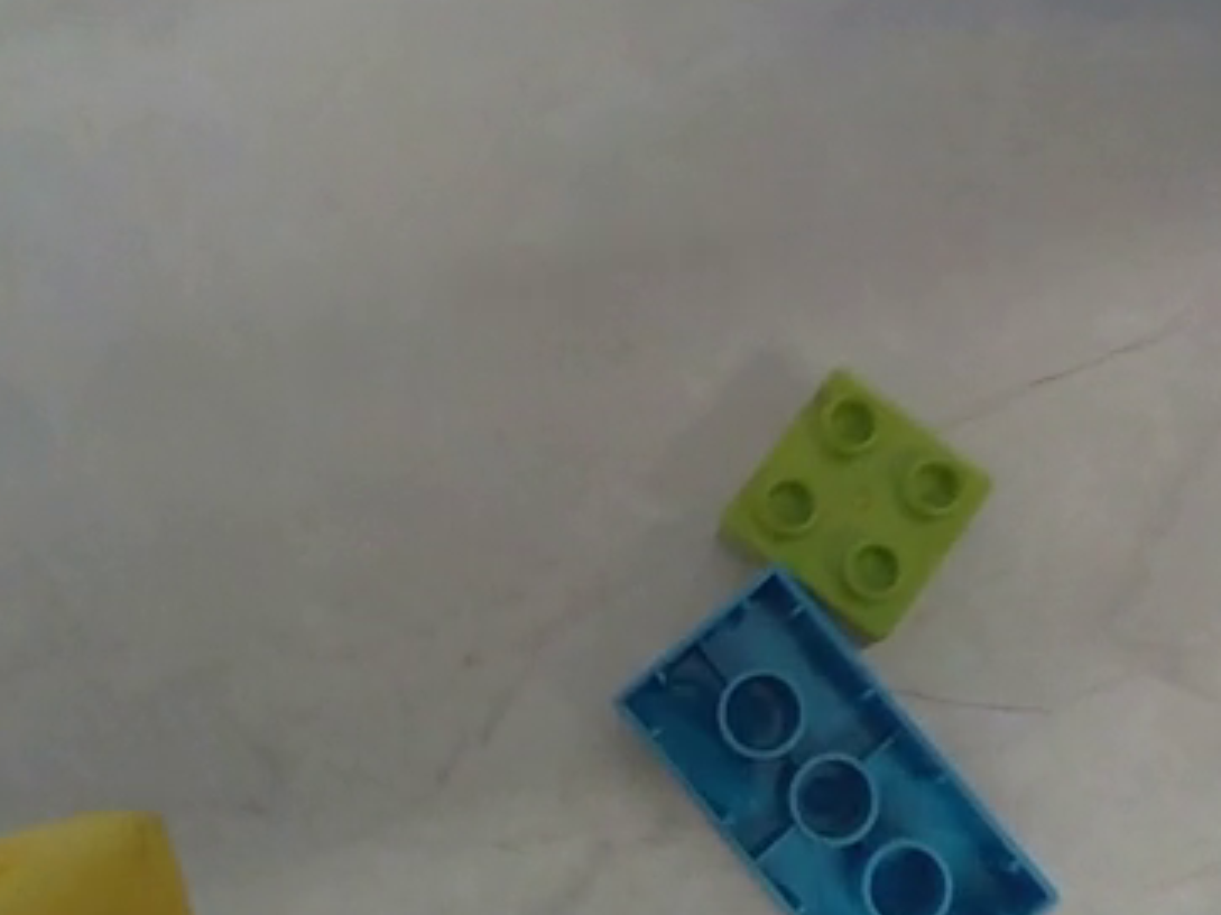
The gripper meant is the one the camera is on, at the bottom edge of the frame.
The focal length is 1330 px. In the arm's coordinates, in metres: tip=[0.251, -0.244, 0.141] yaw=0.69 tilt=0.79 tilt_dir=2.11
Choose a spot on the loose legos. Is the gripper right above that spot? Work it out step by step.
Loose legos: at (835, 802)
Where the gripper would land: (700, 850)
Offset right in the picture ~ 0.019 m
Offset up in the picture ~ 0.007 m
Picture right, in the arm's axes = (cos(yaw), sin(yaw)) = (cos(0.69), sin(0.69)) = (0.771, 0.637)
Picture up, in the arm's axes = (-sin(yaw), cos(yaw)) = (-0.637, 0.771)
Move = offset right * picture right + offset up * picture up = 0.019 * (0.771, 0.637) + 0.007 * (-0.637, 0.771) = (0.010, 0.017) m
New position = tip + move = (0.251, -0.244) + (0.010, 0.017) = (0.261, -0.227) m
Length of the move = sqrt(0.010**2 + 0.017**2) = 0.01972 m
Lined up (within 0.02 m)? 0.01972 < 0.02, so yes
